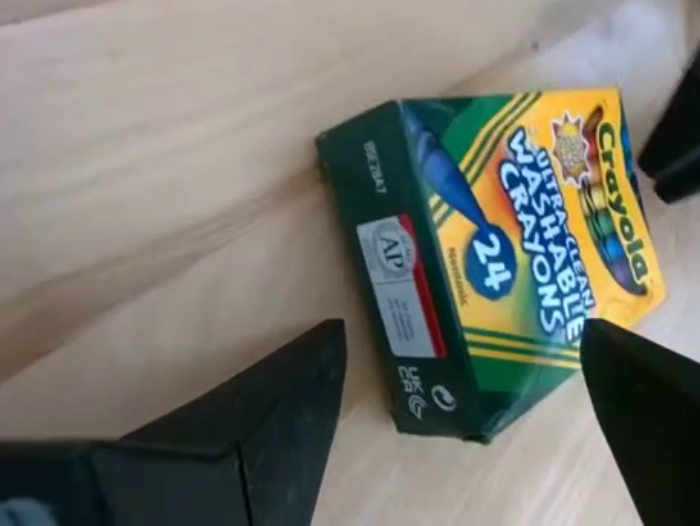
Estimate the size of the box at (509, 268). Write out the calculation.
Physical size: about 6.8 cm
Edges: (461, 97), (545, 395)
Apparent size = sqrt((545 - 461)^2 + (395 - 97)^2) = 310 px
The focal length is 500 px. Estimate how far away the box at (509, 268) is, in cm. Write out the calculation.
Depth = focal length * physical size / apparent size = 500 * 6.8 / 310 = 11.0 cm
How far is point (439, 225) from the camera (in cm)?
9.6
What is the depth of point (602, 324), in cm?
10.2
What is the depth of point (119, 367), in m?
0.085
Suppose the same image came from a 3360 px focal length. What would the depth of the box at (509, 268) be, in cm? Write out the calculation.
Depth = focal length * physical size / apparent size = 3360 * 6.8 / 310 = 73.7 cm
